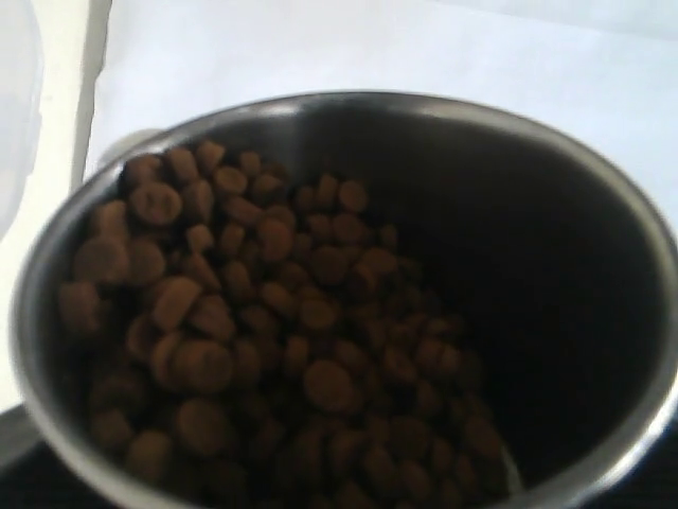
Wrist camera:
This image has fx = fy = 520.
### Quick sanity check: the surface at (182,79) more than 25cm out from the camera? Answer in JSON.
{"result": true}

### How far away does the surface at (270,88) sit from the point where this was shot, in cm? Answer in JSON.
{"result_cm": 37.2}

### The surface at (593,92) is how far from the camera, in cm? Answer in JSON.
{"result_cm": 32.6}

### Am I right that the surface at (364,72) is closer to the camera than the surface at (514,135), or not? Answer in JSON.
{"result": false}

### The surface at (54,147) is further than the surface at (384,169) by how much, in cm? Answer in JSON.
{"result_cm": 25.6}

